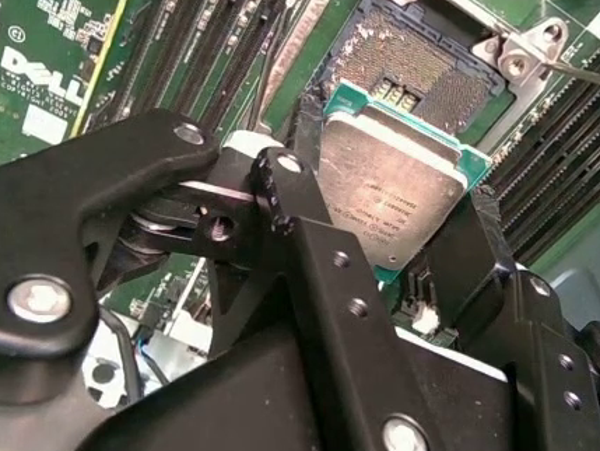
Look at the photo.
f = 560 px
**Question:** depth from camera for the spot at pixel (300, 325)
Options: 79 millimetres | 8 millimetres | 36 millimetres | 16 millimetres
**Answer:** 79 millimetres

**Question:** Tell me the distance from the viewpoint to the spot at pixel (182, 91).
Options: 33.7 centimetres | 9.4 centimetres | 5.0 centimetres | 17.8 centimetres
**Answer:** 17.8 centimetres

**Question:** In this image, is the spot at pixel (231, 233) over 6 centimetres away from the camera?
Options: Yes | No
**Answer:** Yes

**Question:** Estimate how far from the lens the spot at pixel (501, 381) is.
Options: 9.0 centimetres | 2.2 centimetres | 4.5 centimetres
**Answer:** 9.0 centimetres

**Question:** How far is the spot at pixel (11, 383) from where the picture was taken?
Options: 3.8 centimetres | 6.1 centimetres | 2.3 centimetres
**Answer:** 6.1 centimetres

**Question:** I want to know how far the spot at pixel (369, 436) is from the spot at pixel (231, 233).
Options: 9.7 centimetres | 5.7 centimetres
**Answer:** 5.7 centimetres

